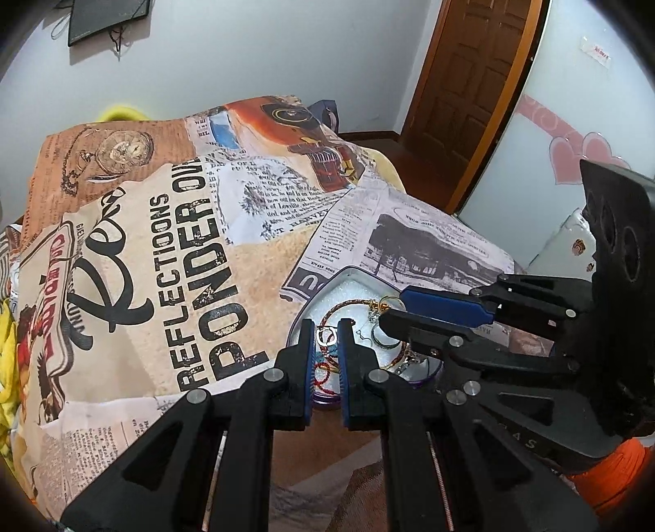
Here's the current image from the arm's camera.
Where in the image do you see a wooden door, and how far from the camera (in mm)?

column 470, row 94, 1257 mm

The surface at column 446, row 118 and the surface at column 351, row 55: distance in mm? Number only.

839

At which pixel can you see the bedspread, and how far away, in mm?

column 184, row 228, 221 mm

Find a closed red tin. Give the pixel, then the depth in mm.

Not in view.

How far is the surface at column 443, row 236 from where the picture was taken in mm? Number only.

274

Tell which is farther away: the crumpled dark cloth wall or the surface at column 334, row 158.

No crumpled dark cloth wall visible.

